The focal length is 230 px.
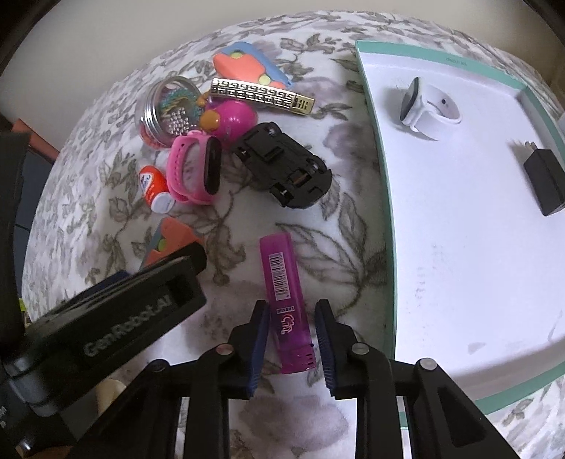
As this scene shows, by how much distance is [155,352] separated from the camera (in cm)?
13.9

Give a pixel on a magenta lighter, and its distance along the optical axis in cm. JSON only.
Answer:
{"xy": [287, 301], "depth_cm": 11.6}

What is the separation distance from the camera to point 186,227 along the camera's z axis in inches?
5.52

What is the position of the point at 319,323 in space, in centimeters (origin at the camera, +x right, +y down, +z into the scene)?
(1.8, 4.6, 10.3)

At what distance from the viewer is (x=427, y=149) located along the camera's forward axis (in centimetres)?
13.3

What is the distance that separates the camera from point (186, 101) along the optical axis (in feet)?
0.57

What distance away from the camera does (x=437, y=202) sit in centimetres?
12.1

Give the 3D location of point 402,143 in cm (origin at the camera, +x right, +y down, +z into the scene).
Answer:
(8.6, -6.4, 14.0)

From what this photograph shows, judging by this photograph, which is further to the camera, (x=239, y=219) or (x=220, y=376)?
(x=239, y=219)

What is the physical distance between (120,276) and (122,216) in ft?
0.24

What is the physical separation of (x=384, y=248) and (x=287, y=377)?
0.10 meters

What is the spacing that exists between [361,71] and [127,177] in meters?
0.26

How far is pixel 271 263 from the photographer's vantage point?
12.7 cm

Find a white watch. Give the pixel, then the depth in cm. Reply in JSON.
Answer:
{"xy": [430, 110], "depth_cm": 10.9}

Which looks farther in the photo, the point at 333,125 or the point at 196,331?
the point at 333,125

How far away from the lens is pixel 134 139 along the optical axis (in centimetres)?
23.9

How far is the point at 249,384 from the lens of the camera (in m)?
0.06

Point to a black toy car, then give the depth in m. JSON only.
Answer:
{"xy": [283, 165], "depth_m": 0.131}

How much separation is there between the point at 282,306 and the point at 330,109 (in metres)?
0.16

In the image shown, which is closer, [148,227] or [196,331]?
[196,331]
